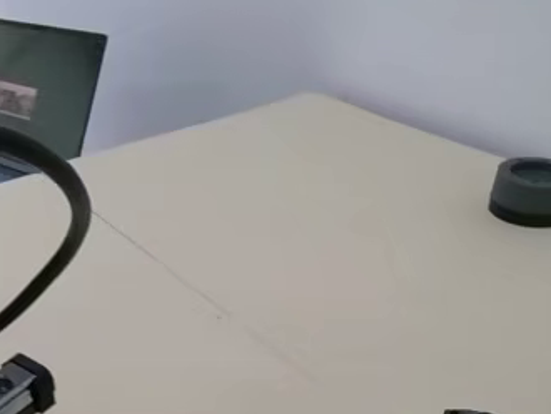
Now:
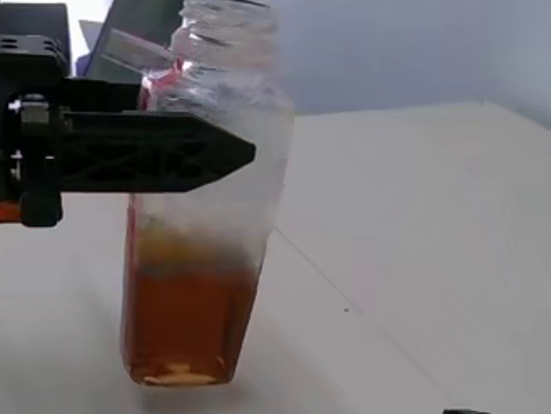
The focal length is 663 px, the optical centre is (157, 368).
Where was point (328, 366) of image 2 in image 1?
[202, 369]
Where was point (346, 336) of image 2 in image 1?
[215, 339]
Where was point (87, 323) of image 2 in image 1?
out of view
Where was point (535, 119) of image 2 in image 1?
[359, 103]
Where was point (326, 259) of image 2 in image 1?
[190, 272]
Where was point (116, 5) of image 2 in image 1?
out of view
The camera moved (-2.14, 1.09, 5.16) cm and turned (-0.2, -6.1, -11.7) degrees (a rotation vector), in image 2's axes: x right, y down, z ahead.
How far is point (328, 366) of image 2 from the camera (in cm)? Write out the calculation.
Same point in image 1: (202, 369)
Lens distortion: small
With the camera's turn undone = (202, 369) rotated by (0.2, 6.1, 11.7) degrees = (272, 383)
Shift in x = 272 - 328 = -56 px
Pixels from centre = 272 - 157 = 115 px
Depth = (focal length * move right - pixels from centre * move ahead) / shift = (663 * (-2.14) - 115 * 5.16) / (-56) = (-1418.82 - 593.4) / (-56) = -2012.22 / (-56) = 35.9 cm
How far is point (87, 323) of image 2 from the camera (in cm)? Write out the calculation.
Same point in image 1: out of view, so can't triangulate
Depth by eye ~ 37.5 cm
